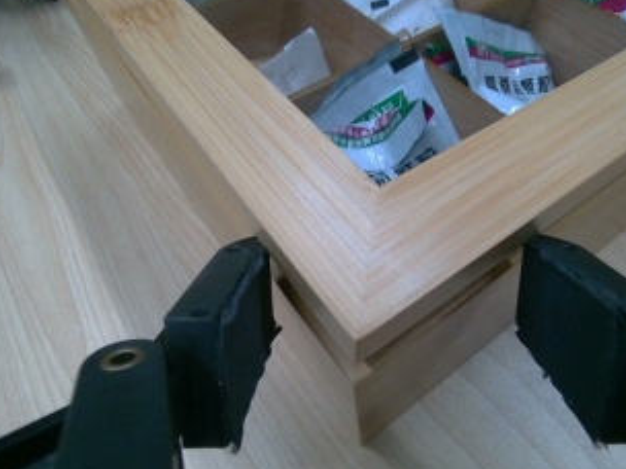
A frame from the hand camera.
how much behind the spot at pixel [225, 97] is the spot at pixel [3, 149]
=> approx. 15.3 cm
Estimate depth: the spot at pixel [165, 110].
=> approx. 11.6 cm
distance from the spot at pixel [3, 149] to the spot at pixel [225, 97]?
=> approx. 21.1 cm
